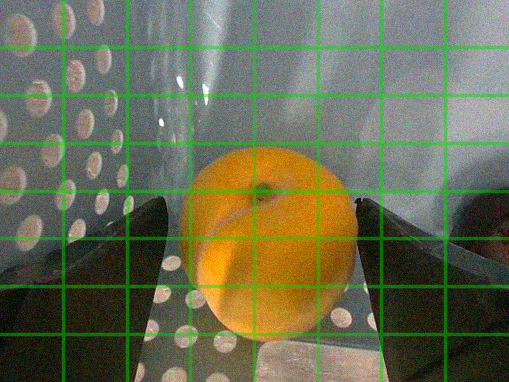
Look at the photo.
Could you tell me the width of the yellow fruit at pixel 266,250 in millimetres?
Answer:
58 millimeters
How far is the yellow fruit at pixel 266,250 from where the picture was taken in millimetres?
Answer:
107 millimeters
